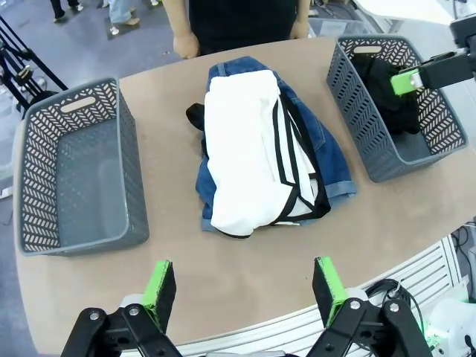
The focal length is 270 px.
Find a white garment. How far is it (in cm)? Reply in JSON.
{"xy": [250, 198], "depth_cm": 39.9}
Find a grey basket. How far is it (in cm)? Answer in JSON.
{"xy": [390, 156], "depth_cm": 41.0}
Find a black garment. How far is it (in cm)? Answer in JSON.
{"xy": [224, 25], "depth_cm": 67.4}
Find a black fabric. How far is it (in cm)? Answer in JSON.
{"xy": [397, 109], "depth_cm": 44.2}
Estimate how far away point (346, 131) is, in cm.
54.4
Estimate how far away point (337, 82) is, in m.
0.53
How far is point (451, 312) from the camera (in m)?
0.51
